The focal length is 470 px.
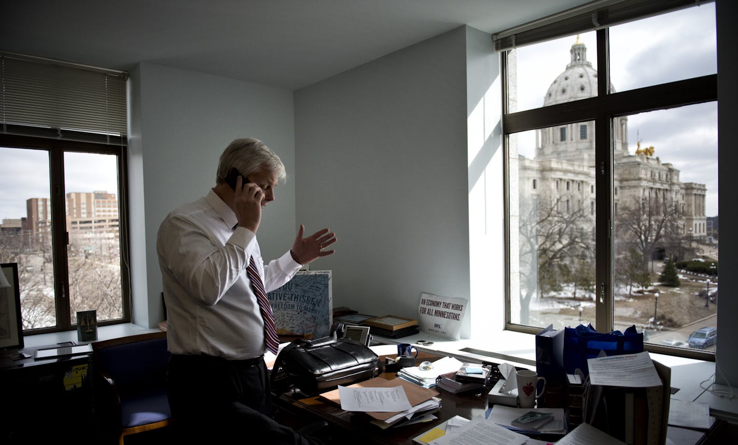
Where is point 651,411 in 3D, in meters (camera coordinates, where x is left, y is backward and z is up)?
(-0.85, -1.42, -0.57)

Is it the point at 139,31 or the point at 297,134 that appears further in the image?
the point at 297,134

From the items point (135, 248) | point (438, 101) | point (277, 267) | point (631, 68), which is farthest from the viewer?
point (135, 248)

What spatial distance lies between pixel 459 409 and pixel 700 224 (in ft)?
5.65

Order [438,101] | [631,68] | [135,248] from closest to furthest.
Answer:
[631,68] < [438,101] < [135,248]

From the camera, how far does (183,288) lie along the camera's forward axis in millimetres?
1676

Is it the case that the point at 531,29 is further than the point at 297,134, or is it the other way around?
the point at 297,134

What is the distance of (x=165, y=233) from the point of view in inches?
65.4

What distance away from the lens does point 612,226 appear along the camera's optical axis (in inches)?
112

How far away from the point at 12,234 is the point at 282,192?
6.87ft

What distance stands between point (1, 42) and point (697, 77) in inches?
169

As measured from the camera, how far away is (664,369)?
1.44 m

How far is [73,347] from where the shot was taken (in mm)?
2928

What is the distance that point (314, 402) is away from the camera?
198 centimetres

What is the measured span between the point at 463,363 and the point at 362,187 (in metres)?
1.85

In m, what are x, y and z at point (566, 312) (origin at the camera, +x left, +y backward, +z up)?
(-1.28, -3.05, -0.58)

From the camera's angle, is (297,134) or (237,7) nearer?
(237,7)

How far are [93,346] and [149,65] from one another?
2117mm

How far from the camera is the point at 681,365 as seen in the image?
249 centimetres

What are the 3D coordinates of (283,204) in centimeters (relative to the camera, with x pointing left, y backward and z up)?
(81, -443, 17)

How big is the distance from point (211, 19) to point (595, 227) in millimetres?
2701

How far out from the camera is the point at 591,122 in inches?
114

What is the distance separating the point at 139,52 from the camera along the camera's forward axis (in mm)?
3414
